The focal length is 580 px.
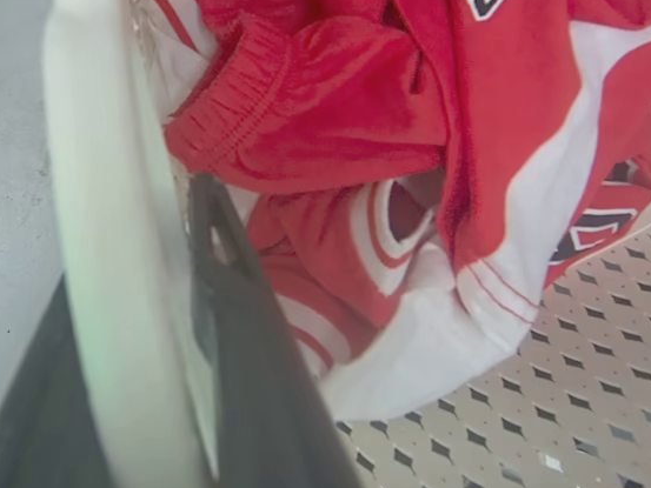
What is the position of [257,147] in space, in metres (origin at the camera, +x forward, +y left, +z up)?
(0.165, 0.019, 0.027)

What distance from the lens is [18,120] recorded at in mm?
359

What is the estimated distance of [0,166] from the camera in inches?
14.33

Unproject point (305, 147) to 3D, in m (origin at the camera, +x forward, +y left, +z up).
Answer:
(0.169, 0.006, 0.028)

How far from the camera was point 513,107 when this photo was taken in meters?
0.175

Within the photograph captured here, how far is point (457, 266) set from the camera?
205mm

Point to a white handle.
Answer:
(94,102)

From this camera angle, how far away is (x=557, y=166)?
0.189 meters

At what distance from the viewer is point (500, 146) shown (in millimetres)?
180

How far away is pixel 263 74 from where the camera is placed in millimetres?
154

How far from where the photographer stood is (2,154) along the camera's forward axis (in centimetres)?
36.3
